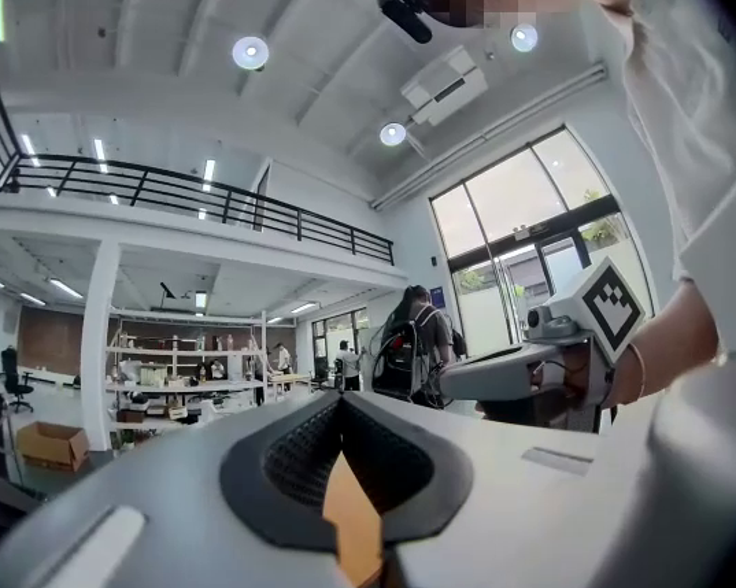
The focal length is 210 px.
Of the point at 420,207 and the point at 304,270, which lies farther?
the point at 420,207

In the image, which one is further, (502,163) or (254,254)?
(502,163)

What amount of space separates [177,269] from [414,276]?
4.73 metres

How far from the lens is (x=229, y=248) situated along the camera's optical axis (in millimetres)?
2252

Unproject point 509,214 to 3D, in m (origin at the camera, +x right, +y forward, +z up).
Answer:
(2.803, 3.599, 1.537)

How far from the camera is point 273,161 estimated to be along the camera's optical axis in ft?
11.07

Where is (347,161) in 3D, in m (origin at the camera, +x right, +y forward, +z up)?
(-0.445, 4.640, 3.338)

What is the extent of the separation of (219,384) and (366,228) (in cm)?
428.8

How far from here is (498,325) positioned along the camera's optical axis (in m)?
3.65

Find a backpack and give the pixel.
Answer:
[413,343]

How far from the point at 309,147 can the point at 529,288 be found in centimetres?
528.9

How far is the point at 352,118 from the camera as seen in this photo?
11.959 feet

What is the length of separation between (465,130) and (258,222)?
4572 millimetres

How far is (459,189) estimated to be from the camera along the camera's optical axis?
433.0cm

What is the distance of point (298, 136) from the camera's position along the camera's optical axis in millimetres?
3704

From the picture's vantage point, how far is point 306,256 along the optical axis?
121.73 inches

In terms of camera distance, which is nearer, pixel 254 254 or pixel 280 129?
pixel 254 254

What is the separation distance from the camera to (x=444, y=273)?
14.053ft
